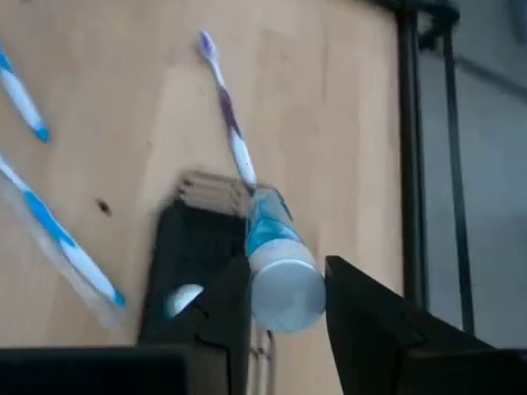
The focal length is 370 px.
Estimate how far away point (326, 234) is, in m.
0.39
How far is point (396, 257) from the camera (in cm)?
42.1
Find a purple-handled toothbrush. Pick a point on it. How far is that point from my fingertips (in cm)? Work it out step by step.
Where the fingertips would meet: pixel (286, 270), depth ≈ 10.9 cm
Purple-handled toothbrush: pixel (208, 47), depth ≈ 38.3 cm
Ahead = object depth − fingertip depth = 38.3 − 10.9 = 27.4 cm
Right of the fingertips ≈ -5.4 cm
Down from the fingertips ≈ -18.5 cm
Total distance = √(ahead² + right² + down²) = √(27.4² + (-5.4)² + (-18.5)²) = 33.5 cm
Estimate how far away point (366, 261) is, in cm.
40.3
